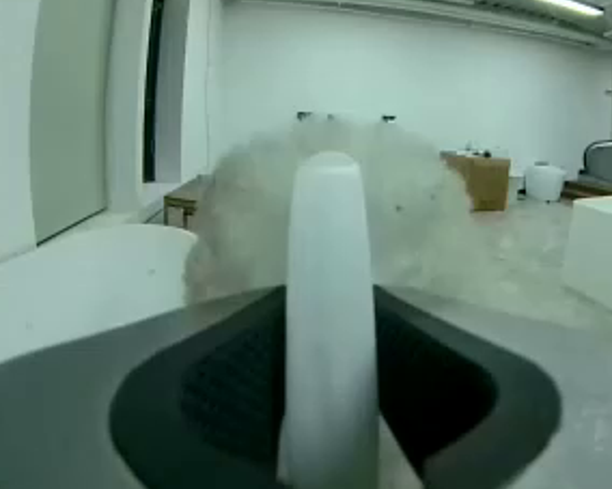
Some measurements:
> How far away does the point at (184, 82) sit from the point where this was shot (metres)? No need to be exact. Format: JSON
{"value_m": 2.2}
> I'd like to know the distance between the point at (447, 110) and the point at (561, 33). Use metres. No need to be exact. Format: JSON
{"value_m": 2.2}
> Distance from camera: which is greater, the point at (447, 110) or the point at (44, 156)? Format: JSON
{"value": "point at (447, 110)"}
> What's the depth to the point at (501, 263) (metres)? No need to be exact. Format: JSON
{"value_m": 2.3}
